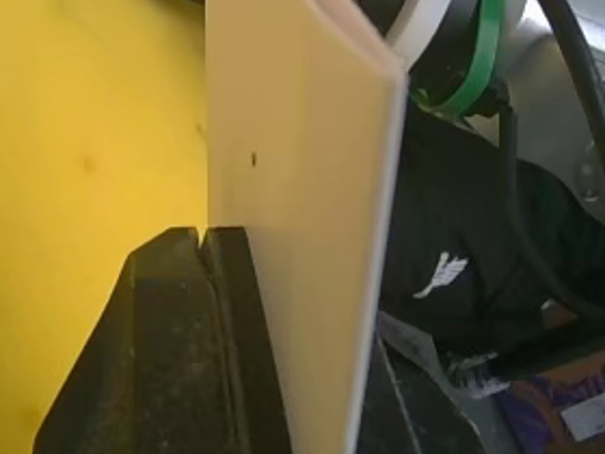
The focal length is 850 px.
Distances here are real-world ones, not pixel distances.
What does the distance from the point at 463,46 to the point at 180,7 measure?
3.55 inches

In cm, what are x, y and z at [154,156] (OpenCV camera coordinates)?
(-3.9, -1.9, 22.2)

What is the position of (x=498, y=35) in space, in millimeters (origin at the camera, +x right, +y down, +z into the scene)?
(60, -60, 277)

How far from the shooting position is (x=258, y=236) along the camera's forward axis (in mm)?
75

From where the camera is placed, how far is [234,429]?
2.50 inches

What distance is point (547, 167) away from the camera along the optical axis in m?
0.312

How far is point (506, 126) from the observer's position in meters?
0.300

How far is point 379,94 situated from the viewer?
0.053 meters

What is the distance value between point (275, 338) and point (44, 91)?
151mm

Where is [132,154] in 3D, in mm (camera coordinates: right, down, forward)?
(-44, -19, 216)

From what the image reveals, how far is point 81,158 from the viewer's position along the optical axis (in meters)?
0.200

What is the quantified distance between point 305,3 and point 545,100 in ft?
0.804

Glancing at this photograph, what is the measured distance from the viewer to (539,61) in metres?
0.286

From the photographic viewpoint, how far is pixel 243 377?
66 mm

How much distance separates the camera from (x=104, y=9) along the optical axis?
23.6 centimetres

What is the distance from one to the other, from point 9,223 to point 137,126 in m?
0.060
